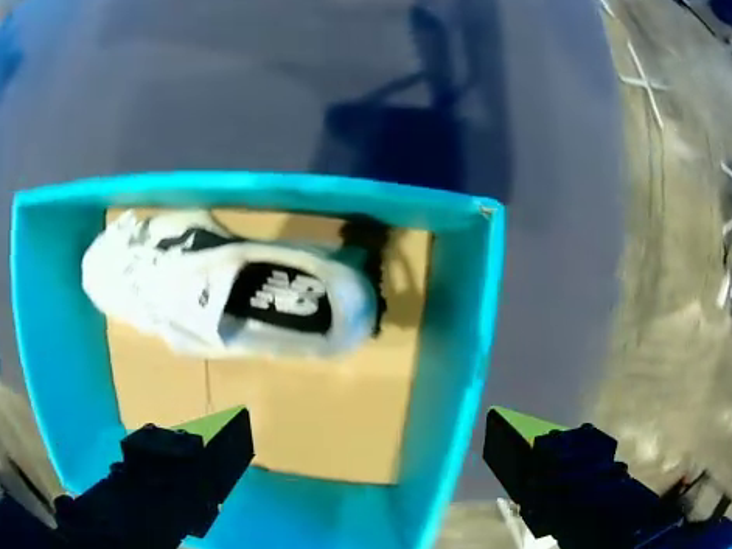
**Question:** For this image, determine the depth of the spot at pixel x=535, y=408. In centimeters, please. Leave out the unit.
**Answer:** 31.6

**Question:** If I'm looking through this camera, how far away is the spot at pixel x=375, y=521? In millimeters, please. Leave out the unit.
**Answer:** 257

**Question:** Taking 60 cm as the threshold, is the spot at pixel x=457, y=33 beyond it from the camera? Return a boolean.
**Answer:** False

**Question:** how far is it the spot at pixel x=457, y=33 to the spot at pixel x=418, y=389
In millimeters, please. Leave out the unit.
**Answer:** 366

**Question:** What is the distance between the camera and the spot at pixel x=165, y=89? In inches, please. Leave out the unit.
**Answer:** 10.8

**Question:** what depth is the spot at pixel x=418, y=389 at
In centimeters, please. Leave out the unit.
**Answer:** 28.0

